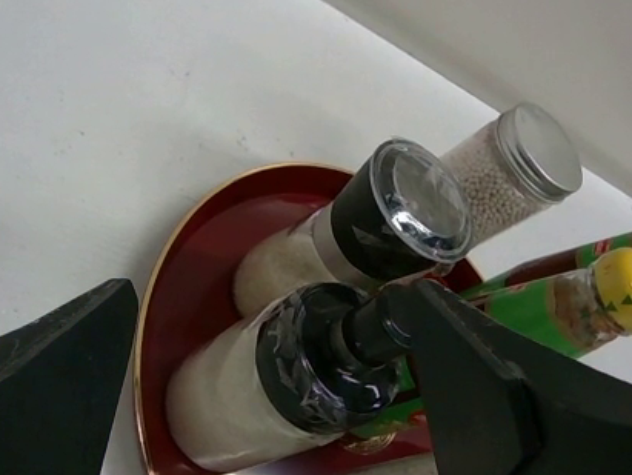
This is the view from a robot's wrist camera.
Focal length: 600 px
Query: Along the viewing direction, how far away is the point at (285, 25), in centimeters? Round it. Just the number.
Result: 51
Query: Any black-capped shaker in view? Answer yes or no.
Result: yes
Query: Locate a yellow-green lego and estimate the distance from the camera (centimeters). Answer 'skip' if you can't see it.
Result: skip
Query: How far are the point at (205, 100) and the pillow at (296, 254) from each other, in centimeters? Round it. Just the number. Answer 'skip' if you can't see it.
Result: skip
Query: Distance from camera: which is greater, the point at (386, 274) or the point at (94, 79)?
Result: point at (94, 79)
